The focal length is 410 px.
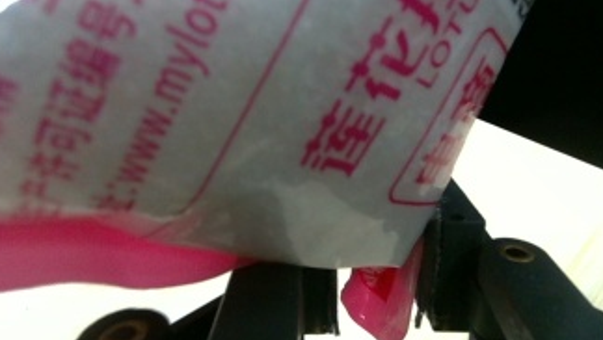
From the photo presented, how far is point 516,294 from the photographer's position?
0.059 meters

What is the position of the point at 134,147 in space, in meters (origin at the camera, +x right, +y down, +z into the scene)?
(-0.023, -0.003, 0.059)

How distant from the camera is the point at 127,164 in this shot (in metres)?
0.066

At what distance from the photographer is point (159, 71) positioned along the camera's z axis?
48 mm

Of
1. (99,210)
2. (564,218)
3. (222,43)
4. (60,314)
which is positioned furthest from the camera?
(564,218)

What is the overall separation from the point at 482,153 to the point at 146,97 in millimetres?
293

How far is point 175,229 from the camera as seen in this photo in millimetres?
76

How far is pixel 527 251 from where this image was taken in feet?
0.229

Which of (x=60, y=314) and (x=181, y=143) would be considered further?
(x=60, y=314)

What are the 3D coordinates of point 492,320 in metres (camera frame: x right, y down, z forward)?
(0.034, 0.027, 0.070)

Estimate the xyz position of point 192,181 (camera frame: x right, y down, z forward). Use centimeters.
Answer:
(-1.8, 0.2, 7.0)

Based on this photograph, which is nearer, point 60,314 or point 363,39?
point 363,39

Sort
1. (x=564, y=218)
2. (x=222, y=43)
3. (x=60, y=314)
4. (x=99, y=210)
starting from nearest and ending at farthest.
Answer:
(x=222, y=43) < (x=99, y=210) < (x=60, y=314) < (x=564, y=218)

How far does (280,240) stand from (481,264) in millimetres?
36

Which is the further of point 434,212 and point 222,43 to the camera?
point 434,212

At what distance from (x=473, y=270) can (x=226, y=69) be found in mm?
59

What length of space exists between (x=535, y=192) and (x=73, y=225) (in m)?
0.266

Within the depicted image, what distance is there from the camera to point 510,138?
32.1 cm

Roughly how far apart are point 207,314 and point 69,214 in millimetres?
28

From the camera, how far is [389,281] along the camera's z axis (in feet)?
0.272

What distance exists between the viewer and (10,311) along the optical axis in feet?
0.525

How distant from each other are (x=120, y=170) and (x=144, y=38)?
27 mm

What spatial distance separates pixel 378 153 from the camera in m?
0.060
